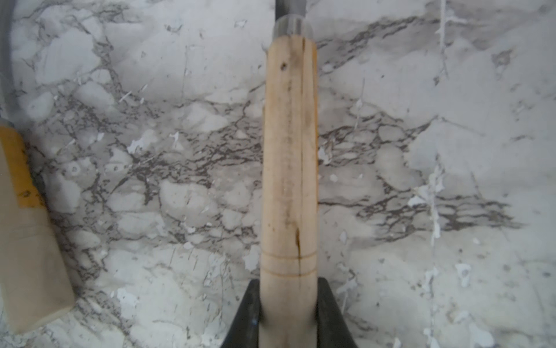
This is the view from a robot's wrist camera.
<question>Which one is more in the foreground, the spot at pixel 437,53 or the spot at pixel 120,195?</question>
<answer>spot at pixel 437,53</answer>
<question>The spot at pixel 180,156 is how far from the camera, in millimetres?</question>
<answer>119</answer>
<question>Please compare the spot at pixel 157,98 and the spot at pixel 389,71 and say which is nearer to the camera.</question>
<answer>spot at pixel 389,71</answer>
<question>As seen in the photo, which lies farther from the camera: the spot at pixel 411,165 or the spot at pixel 106,259?</question>
<answer>spot at pixel 106,259</answer>
